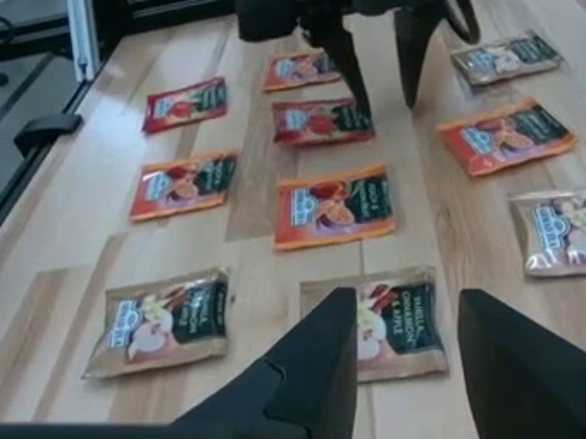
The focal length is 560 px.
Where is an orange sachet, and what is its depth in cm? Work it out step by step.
Location: (331, 207)
Edges: (278, 218), (390, 197)
Size in pixels = sqrt((390 - 278)^2 + (218 - 197)^2) = 114 px
True size: about 7.3 cm
Distance from the camera = focal length * true size / size in pixels = 560 * 7.3 / 114 = 35.9 cm
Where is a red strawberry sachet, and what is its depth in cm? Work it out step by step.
Location: (193, 104)
Edges: (145, 115), (227, 94)
Size in pixels = sqrt((227 - 145)^2 + (115 - 94)^2) = 85 px
True size: about 7.7 cm
Distance from the camera = focal length * true size / size in pixels = 560 * 7.7 / 85 = 50.7 cm
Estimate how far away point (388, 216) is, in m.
0.348
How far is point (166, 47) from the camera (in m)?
0.628
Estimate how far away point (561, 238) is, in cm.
30.6
